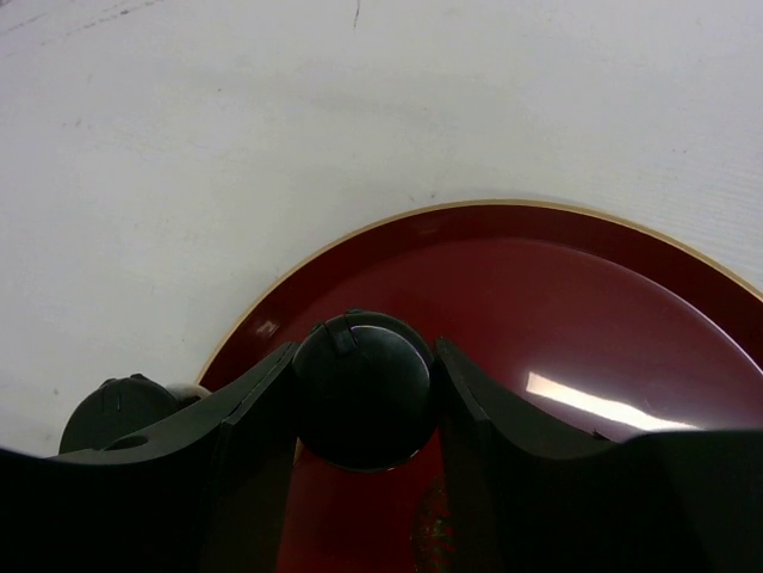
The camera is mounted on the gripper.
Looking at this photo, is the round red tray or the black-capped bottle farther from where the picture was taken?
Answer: the round red tray
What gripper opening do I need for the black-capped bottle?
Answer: approx. 3.6 centimetres
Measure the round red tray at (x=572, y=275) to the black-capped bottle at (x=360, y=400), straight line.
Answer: approx. 14.8 centimetres
